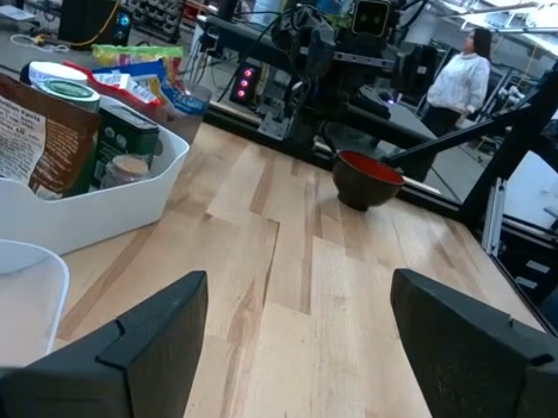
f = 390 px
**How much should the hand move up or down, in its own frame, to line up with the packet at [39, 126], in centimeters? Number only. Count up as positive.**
2.4

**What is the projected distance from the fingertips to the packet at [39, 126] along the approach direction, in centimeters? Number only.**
17.4

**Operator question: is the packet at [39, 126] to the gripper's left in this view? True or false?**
True.

